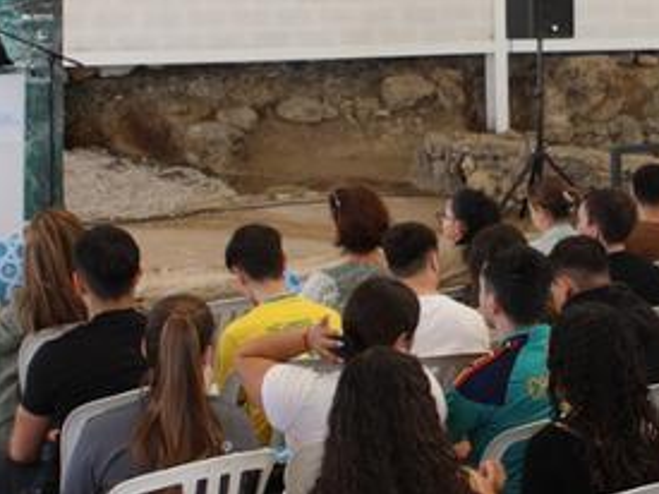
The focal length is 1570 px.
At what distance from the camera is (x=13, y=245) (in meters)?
6.12

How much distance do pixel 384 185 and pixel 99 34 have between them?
8.28 feet

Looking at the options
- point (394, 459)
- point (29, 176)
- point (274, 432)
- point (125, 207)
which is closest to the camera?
point (394, 459)

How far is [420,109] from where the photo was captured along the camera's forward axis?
1243 cm

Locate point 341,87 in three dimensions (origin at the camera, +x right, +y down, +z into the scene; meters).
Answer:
(0.09, -1.23, 12.29)

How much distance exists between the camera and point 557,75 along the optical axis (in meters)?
12.6

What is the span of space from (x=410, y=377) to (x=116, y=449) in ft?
3.07

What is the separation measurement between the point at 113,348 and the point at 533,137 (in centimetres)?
844

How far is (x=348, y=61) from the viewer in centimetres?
1224

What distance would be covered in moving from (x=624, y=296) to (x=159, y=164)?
840 centimetres

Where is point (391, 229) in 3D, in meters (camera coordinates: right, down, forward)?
(0.17, -0.05, 4.38)

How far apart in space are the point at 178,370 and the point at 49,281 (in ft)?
3.06

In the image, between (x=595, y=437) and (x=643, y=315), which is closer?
(x=595, y=437)

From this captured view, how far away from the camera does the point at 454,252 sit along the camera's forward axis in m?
8.76

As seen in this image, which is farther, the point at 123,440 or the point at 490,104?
the point at 490,104

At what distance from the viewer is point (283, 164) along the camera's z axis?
40.2ft

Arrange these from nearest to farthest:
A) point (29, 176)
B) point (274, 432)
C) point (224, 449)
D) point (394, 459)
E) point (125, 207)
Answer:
point (394, 459), point (224, 449), point (274, 432), point (29, 176), point (125, 207)

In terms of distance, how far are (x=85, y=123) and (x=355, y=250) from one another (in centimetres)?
744

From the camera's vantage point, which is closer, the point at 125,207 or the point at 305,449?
the point at 305,449

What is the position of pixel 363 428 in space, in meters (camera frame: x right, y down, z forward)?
(0.06, 0.30, 2.69)

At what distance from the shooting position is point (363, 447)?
269 centimetres

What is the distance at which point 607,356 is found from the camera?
2875 mm

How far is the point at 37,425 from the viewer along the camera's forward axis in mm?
3721
